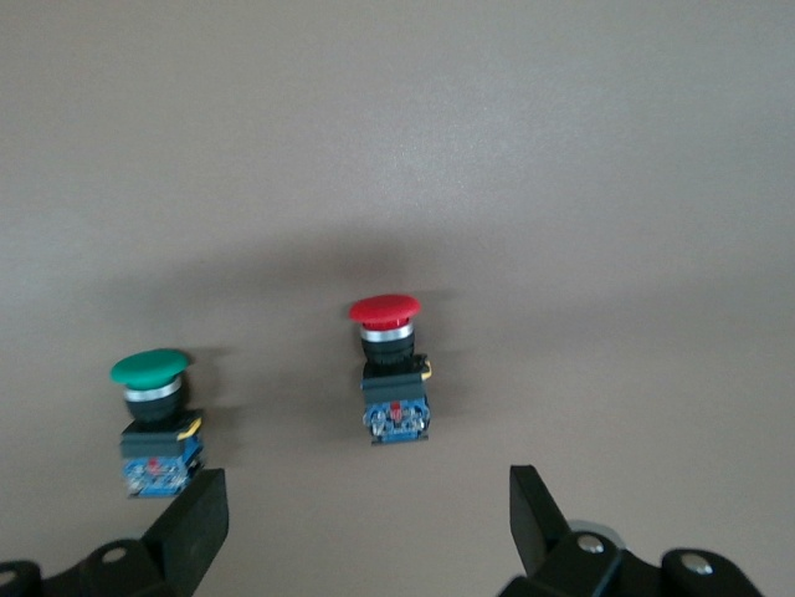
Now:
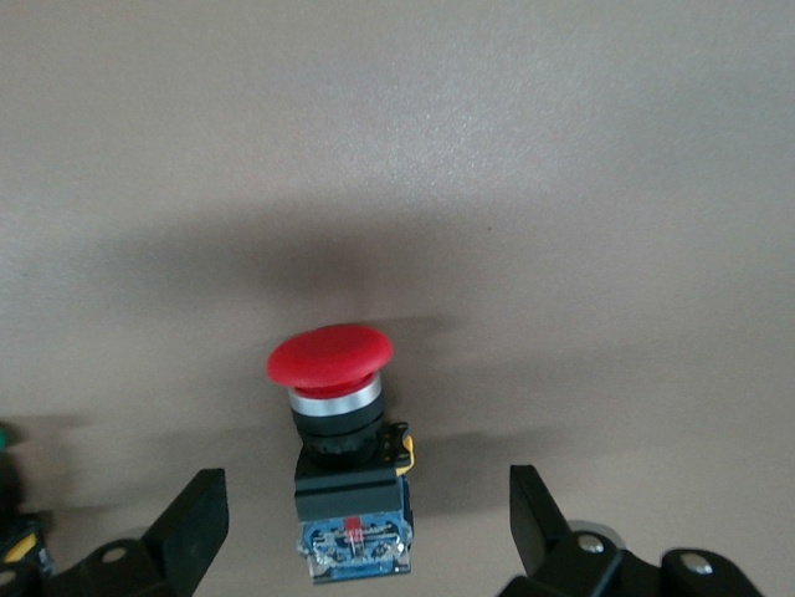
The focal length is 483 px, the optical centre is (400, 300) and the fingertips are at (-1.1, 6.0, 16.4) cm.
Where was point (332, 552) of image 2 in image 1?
[383, 425]
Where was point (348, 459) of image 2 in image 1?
[393, 368]
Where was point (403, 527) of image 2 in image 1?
[424, 410]
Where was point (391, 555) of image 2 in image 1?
[417, 427]
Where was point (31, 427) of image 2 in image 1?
[198, 354]
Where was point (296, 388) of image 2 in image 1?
[363, 324]
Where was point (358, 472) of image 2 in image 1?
[399, 375]
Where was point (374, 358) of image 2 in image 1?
[410, 309]
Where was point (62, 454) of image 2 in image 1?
[215, 372]
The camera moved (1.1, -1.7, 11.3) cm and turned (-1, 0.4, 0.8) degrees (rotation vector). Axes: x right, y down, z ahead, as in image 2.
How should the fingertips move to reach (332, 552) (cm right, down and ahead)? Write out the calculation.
In image 1: (383, 425)
Lens distortion: small
Corrected for the turn = (383, 425) rotated by (1, -0.4, -0.8) degrees = (381, 416)
Parallax in y = 416 − 552 = -136 px
Pixels from centre = 416 − 300 = 116 px
Depth = (focal length × move down − pixels from centre × move ahead) ÷ parallax = (483 × (-1.7) − 116 × 11.3) ÷ (-136) = (-821.1 − 1310.8) ÷ (-136) = -2131.9 ÷ (-136) = 15.7 cm
Right of the camera = (x − centre x) × depth ÷ focal length = (332 − 400) × 15.7 ÷ 483 = -2.2 cm
Down from the camera = (y − centre y) × depth ÷ focal length = (552 − 300) × 15.7 ÷ 483 = 8.2 cm
Offset = (right, down, depth) − fingertips = (-2.2, 8.2, 15.7) − (-1.1, 6.0, 16.4) = (-1.1, 2.2, -0.7) cm
Between the fingers? no
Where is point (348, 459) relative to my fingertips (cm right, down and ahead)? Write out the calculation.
In image 1: (393, 368)
Lens distortion: small
Corrected for the turn = (393, 368) rotated by (1, -0.4, -0.8) degrees = (391, 360)
Parallax in y = 360 − 459 = -99 px
Pixels from centre = 360 − 300 = 60 px
Depth = (focal length × move down − pixels from centre × move ahead) ÷ parallax = (483 × (-1.7) − 60 × 11.3) ÷ (-99) = (-821.1 − 678) ÷ (-99) = -1499.1 ÷ (-99) = 15.1 cm
Right of the camera = (x − centre x) × depth ÷ focal length = (348 − 400) × 15.1 ÷ 483 = -1.6 cm
Down from the camera = (y − centre y) × depth ÷ focal length = (459 − 300) × 15.1 ÷ 483 = 5.0 cm
Offset = (right, down, depth) − fingertips = (-1.6, 5.0, 15.1) − (-1.1, 6.0, 16.4) = (-0.5, -1.0, -1.3) cm
Between the fingers? maybe
